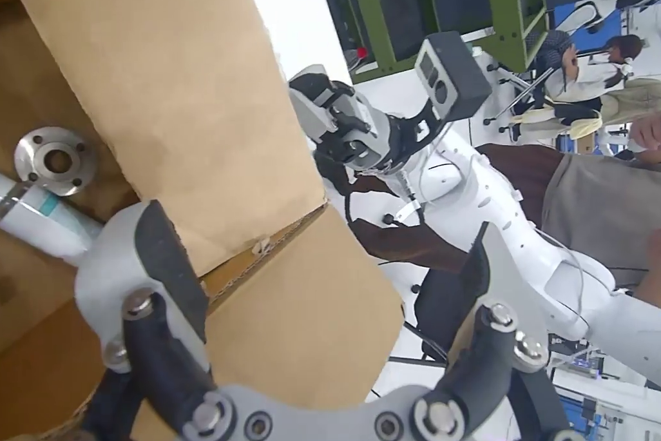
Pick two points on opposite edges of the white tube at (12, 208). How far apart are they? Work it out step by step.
Physical span ≈ 3.5 cm
Edge pixels: (2, 229), (26, 184)
Span in the image = sqrt((26 - 2)^2 + (229 - 184)^2) = 51 px
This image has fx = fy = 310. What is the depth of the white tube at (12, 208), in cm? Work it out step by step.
Depth = focal length * physical span / span in the image = 310 * 3.5 / 51 = 21.3 cm
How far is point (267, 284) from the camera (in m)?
0.201
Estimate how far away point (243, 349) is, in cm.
17.9
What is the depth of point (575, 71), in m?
2.453
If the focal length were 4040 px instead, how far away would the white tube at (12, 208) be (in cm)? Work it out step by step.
Depth = focal length * physical span / span in the image = 4040 * 3.5 / 51 = 277.3 cm
